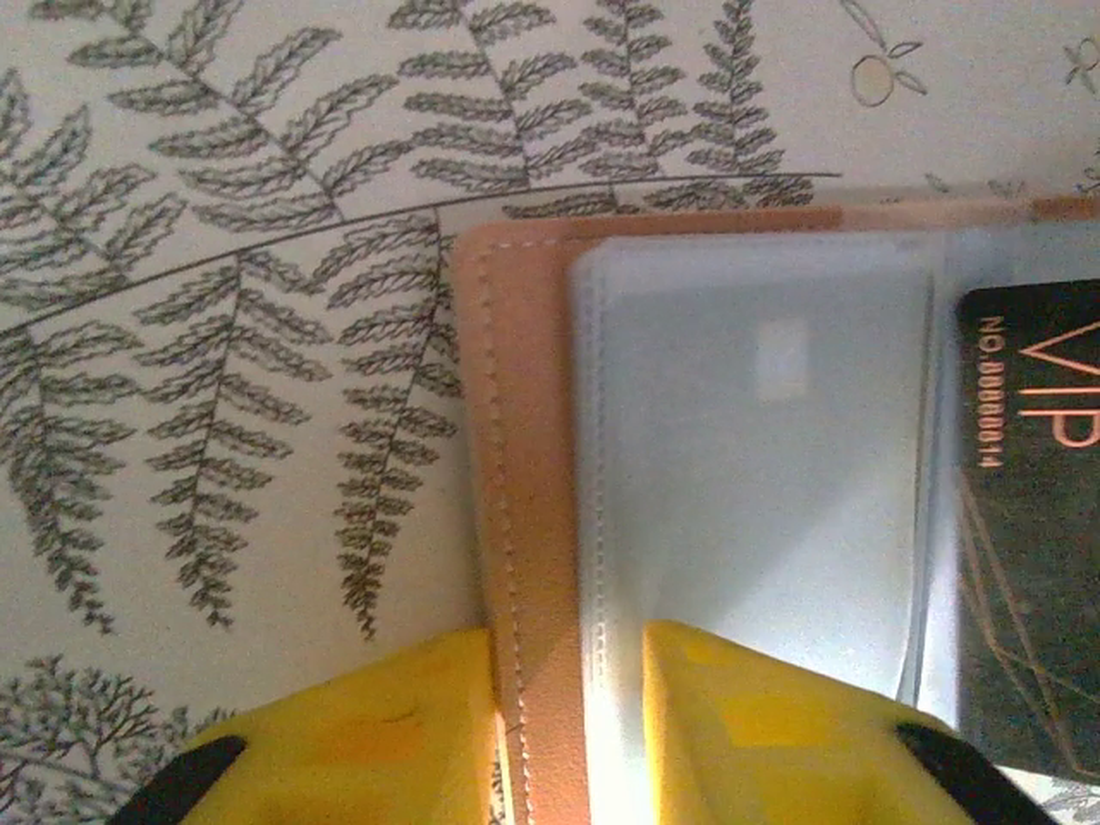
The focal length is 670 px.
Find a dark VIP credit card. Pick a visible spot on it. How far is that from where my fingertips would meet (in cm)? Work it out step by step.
Where the fingertips would meet: at (568, 658), depth ≈ 9.4 cm
Dark VIP credit card: at (1028, 446), depth ≈ 10.6 cm
Forward = object depth - fingertip depth = 10.6 - 9.4 = 1.2 cm
Right of the fingertips ≈ 7.3 cm
Down from the fingertips ≈ -2.9 cm
Distance = sqrt(forward^2 + right^2 + down^2) = sqrt(1.2^2 + 7.3^2 + (-2.9)^2) = 7.9 cm
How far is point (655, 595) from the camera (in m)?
0.099
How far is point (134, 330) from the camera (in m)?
0.076
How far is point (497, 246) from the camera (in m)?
0.087
